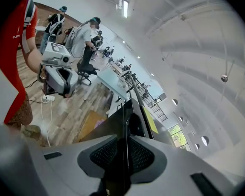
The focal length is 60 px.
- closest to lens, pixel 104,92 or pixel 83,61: pixel 83,61
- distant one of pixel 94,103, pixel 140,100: pixel 94,103
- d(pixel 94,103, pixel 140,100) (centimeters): 123
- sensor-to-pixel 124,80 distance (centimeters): 234
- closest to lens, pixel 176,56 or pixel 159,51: pixel 176,56
